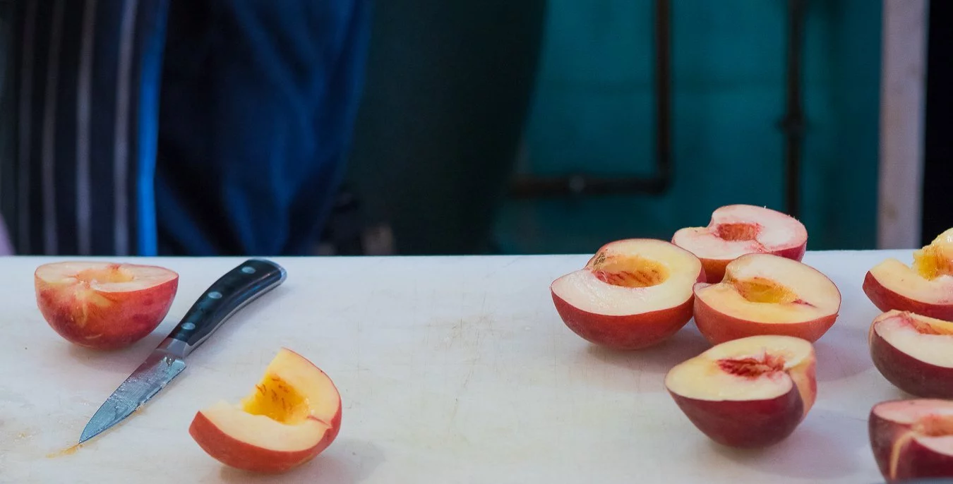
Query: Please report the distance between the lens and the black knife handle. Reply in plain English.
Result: The z-distance from the camera to the black knife handle is 720 millimetres.
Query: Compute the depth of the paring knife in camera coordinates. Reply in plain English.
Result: The camera is separated from the paring knife by 677 millimetres.
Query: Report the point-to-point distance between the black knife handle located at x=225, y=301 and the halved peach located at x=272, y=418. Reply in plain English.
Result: A string stretched from the black knife handle located at x=225, y=301 to the halved peach located at x=272, y=418 would measure 146 millimetres.
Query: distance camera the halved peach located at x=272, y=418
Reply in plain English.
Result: The camera's distance to the halved peach located at x=272, y=418 comes out to 589 millimetres.
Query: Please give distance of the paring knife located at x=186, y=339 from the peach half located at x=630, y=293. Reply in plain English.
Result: A straight line from the paring knife located at x=186, y=339 to the peach half located at x=630, y=293 would be 225 millimetres long.
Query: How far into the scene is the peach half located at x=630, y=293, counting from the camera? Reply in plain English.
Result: Along the camera's viewing axis, the peach half located at x=630, y=293 is 654 millimetres out.
